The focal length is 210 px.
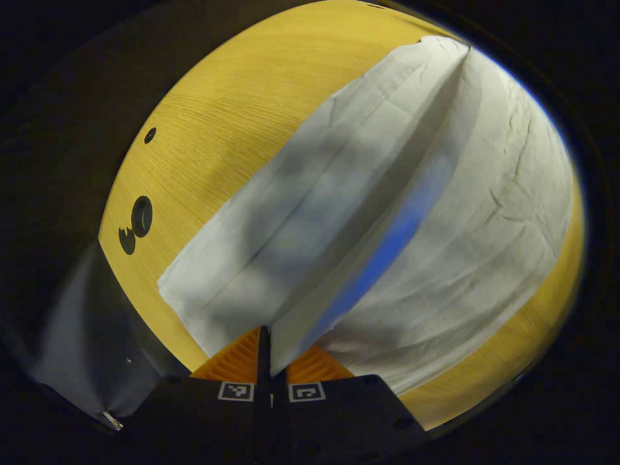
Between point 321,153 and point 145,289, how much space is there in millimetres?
272

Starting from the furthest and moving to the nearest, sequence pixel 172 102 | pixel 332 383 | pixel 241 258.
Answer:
pixel 172 102
pixel 241 258
pixel 332 383

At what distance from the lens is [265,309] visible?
0.143 m

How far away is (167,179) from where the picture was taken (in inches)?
7.40

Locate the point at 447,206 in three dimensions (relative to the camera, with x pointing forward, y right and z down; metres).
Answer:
(0.107, 0.087, -0.018)

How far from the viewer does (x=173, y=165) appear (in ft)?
0.610

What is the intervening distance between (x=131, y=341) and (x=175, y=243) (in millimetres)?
396

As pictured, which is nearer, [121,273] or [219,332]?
[219,332]

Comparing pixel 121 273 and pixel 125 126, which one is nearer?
pixel 125 126

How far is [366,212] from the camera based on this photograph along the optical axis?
128 mm

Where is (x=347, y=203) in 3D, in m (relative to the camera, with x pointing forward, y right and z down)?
(0.132, 0.024, -0.021)

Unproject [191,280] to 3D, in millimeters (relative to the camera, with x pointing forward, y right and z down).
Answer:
(166, -110, 52)

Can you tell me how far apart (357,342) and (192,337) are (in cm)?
16.4

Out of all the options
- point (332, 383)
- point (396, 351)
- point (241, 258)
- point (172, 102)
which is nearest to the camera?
point (332, 383)

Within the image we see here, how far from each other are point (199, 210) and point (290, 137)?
0.111 metres

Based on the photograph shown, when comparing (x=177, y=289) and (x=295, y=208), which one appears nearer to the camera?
(x=295, y=208)

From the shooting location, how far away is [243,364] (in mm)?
82

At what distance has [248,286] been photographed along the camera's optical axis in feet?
0.487

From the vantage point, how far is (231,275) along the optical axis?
15.3cm

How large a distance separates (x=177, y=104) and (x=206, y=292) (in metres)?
0.289

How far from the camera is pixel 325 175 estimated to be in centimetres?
13.6

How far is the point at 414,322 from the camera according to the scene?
0.368ft

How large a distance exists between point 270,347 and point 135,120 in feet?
1.233
